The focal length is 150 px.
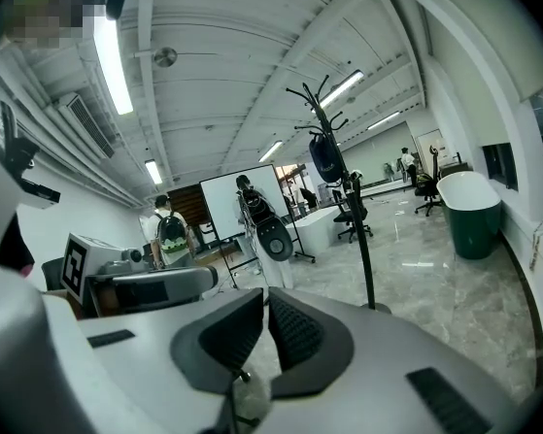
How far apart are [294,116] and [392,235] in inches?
131.15

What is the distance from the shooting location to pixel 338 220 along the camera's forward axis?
2.67 meters

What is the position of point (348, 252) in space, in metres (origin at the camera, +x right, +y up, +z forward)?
(1.226, -0.570, 2.177)

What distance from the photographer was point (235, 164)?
4651 mm

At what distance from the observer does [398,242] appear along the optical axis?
5.914 ft

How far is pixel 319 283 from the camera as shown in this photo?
170.3 centimetres

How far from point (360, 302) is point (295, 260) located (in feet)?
5.03

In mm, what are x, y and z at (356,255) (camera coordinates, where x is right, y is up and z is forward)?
(1275, -575, 1996)

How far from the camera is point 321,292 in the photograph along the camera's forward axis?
152.3cm

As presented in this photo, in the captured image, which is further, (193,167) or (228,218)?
(193,167)

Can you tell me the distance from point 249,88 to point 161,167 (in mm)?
2778

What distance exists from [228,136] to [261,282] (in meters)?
3.26

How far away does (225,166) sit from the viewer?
15.001 ft

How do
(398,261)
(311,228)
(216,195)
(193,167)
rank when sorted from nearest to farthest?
(398,261) < (216,195) < (311,228) < (193,167)

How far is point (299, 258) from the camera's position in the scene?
2642 millimetres

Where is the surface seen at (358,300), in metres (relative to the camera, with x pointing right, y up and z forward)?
(0.836, -0.788, 1.179)

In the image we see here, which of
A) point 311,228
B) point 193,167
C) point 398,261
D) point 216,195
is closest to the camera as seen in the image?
point 398,261

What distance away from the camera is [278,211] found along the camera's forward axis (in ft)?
7.77

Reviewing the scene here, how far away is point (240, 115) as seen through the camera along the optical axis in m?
2.56

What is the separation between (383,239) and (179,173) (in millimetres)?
5096

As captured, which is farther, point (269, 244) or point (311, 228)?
point (311, 228)

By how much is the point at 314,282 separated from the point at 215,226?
1.54 meters

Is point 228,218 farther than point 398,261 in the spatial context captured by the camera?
Yes
